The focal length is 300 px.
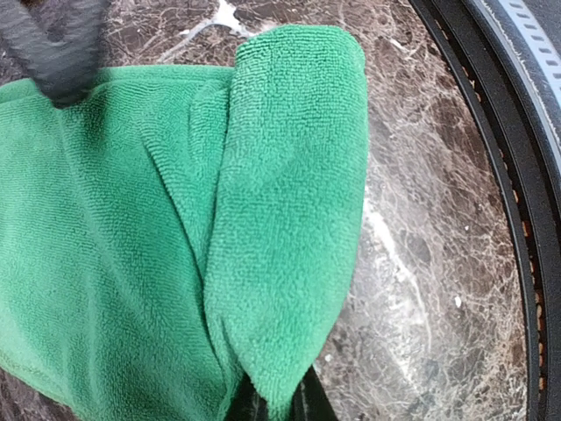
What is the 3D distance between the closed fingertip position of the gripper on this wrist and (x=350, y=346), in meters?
0.04

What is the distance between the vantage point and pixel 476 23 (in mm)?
139

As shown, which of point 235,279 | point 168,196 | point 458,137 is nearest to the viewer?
point 235,279

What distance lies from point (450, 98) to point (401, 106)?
3.2 centimetres

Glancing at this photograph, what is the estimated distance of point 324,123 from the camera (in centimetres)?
8.4

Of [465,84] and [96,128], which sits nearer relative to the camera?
[96,128]

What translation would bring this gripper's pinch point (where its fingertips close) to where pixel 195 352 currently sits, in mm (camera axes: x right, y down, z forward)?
(-29, -5, 3)

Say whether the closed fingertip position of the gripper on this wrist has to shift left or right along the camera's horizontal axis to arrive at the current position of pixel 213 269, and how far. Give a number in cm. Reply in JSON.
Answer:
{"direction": "left", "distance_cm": 2.0}

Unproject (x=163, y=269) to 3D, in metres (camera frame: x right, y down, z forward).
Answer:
(-0.038, 0.020, 0.099)

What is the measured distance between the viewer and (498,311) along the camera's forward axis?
0.368ft

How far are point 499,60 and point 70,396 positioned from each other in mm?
293

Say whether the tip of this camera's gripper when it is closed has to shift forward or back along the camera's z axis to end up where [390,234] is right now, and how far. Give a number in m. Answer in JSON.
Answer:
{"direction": "forward", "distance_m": 0.027}

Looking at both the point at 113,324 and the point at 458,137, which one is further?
the point at 458,137

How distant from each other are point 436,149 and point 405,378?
0.10 meters

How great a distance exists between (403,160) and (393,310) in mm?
65

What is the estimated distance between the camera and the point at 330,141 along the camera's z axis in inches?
3.32

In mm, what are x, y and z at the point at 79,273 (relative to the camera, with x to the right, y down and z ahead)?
(-79, 25, 103)

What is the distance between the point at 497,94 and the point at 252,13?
0.15m

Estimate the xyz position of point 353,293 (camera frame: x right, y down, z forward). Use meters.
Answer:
(0.033, 0.033, 0.115)

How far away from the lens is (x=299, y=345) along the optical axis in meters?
0.07

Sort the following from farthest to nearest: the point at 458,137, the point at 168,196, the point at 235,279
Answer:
the point at 458,137, the point at 168,196, the point at 235,279

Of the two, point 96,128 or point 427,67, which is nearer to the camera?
point 96,128

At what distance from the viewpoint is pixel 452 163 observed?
124mm

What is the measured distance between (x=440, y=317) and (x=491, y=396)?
62mm

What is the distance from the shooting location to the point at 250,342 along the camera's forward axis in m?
0.08

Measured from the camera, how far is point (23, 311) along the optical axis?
101mm

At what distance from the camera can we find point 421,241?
11.8 centimetres
